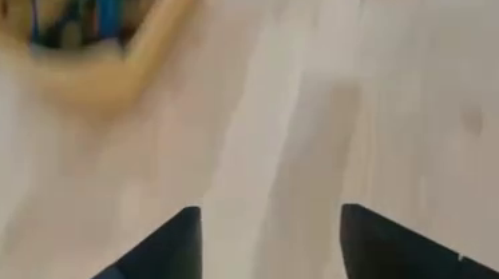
> Should the TCP slide left or right to align with the bin at [95, 78]?
For alignment with the bin at [95, 78], the direction of travel is left.
> Distance the end effector must still advance to draw level with the bin at [95, 78]?
Along the gripper's pointing direction, the bin at [95, 78] lies ahead of the fingertips by 20.8 cm.
